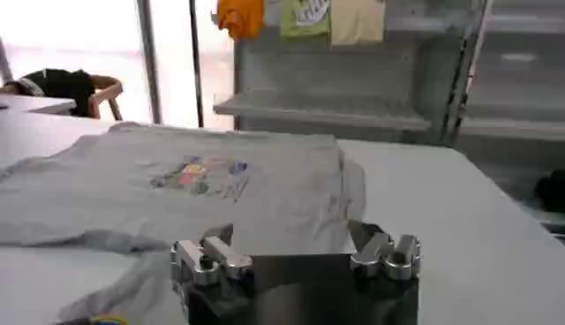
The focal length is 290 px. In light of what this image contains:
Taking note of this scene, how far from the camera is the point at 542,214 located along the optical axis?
3.867 feet

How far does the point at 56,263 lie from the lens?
0.969 ft

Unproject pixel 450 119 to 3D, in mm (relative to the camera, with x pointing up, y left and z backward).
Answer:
(171, -583, -1027)

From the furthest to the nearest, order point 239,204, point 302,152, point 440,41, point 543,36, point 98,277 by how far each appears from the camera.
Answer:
1. point 543,36
2. point 440,41
3. point 302,152
4. point 239,204
5. point 98,277

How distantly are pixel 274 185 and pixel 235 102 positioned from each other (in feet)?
3.102

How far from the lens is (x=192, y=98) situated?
1.930 metres

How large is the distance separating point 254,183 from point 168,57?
5.664ft

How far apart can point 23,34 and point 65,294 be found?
259.4 centimetres

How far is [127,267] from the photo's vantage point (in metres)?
0.296

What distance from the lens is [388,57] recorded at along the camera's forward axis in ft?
4.648

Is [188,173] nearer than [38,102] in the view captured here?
Yes

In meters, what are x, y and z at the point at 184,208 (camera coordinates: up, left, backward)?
(-0.055, 0.137, -0.397)

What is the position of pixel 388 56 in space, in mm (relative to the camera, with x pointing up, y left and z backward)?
(540, -500, -1415)

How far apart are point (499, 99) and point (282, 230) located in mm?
1515

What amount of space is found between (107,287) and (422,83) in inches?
55.34

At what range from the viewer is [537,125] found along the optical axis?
114.7 cm

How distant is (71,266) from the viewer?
11.50 inches

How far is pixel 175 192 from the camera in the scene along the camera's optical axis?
43.5cm

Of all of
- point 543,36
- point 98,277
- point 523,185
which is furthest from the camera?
point 523,185

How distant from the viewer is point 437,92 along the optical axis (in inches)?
44.31

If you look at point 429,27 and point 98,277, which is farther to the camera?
point 429,27

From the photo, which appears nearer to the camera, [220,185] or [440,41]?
[220,185]

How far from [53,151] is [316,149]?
534 mm
